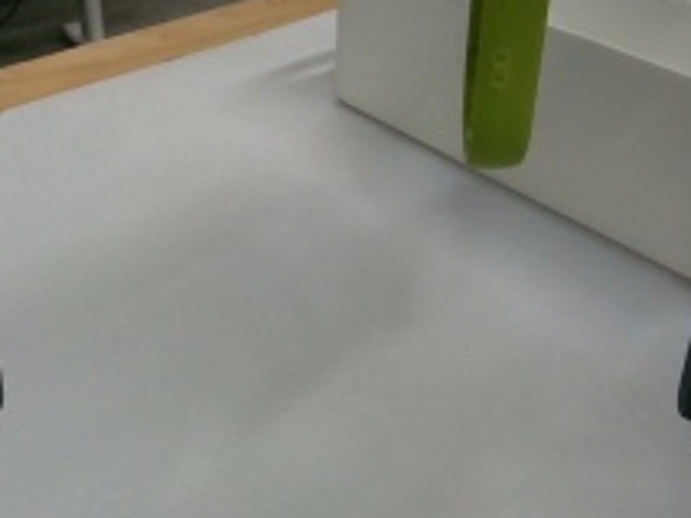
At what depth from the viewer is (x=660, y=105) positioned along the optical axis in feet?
1.042

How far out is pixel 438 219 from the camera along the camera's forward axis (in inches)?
14.62

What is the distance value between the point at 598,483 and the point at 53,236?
0.836 feet

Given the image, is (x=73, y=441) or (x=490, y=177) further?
(x=490, y=177)

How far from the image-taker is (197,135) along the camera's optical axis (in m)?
0.411

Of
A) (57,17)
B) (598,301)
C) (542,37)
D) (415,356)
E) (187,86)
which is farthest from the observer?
(57,17)

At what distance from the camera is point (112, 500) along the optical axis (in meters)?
0.230

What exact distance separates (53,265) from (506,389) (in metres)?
0.204

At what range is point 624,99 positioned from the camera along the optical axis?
0.326 metres

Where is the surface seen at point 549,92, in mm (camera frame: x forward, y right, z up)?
(348, 96, 79)

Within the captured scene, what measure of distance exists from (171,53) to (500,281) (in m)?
0.319

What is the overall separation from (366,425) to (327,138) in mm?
204

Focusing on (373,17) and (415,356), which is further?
(373,17)

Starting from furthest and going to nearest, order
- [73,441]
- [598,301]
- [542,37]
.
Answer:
1. [598,301]
2. [73,441]
3. [542,37]

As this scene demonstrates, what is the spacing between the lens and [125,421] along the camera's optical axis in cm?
25.4

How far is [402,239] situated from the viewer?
355mm

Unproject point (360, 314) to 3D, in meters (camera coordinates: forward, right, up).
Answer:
(0.312, 0.006, -0.024)

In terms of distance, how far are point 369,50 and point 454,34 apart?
0.197 feet

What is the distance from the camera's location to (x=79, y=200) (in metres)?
0.352

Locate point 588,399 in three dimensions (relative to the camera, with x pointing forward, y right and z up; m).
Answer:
(0.291, 0.095, -0.055)

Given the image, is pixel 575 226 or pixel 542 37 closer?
pixel 542 37

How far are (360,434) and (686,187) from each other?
0.185 meters

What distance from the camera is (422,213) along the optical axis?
1.224 feet
